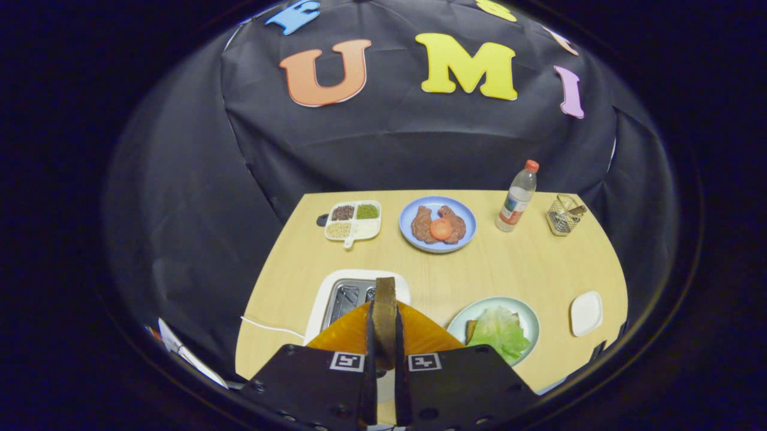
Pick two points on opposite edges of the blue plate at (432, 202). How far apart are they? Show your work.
Physical size ≈ 21.7 cm
Edges: (399, 224), (476, 224)
Size in pixels = 476 - 399 = 77 px
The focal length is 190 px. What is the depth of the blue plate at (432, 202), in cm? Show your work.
Distance = focal length * physical size / size in pixels = 190 * 21.7 / 77 = 53.5 cm
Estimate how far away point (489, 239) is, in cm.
47.9
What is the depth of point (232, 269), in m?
0.555
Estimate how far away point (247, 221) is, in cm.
64.8
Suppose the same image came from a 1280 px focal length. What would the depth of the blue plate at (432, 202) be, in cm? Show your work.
Distance = focal length * physical size / size in pixels = 1280 * 21.7 / 77 = 360.7 cm
